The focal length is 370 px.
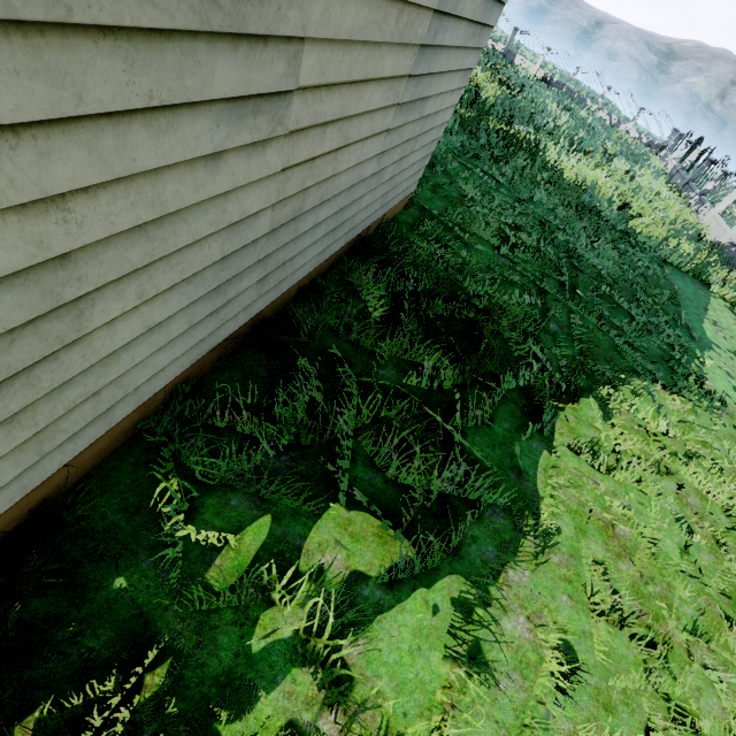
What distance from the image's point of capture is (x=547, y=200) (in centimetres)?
1104

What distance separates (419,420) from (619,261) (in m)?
9.85

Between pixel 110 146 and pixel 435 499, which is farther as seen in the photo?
pixel 435 499

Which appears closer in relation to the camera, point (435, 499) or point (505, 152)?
point (435, 499)

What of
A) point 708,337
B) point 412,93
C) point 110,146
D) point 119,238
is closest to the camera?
point 110,146

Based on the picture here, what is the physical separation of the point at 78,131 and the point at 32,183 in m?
0.24

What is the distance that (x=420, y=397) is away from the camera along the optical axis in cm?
440

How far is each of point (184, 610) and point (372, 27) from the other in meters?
4.12

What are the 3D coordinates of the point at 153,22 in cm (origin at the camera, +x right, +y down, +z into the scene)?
(-75, -121, 128)

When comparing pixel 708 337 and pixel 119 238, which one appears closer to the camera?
pixel 119 238

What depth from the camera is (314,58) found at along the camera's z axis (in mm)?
2176

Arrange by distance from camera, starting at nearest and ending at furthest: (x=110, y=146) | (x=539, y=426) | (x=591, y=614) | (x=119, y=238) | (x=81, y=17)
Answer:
(x=81, y=17), (x=110, y=146), (x=119, y=238), (x=591, y=614), (x=539, y=426)

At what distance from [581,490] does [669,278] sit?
1057 cm

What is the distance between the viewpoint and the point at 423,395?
175 inches

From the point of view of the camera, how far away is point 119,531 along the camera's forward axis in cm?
256

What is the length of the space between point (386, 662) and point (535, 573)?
1744 mm

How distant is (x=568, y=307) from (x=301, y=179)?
6451 millimetres

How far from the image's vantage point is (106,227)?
160 cm

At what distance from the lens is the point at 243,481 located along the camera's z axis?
117 inches

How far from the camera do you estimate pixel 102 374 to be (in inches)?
85.2

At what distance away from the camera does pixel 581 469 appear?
4711mm

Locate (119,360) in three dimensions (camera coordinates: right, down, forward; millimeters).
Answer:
(-1504, -45, 2223)

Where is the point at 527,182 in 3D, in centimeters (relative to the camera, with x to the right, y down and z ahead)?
(484, -564, 1118)
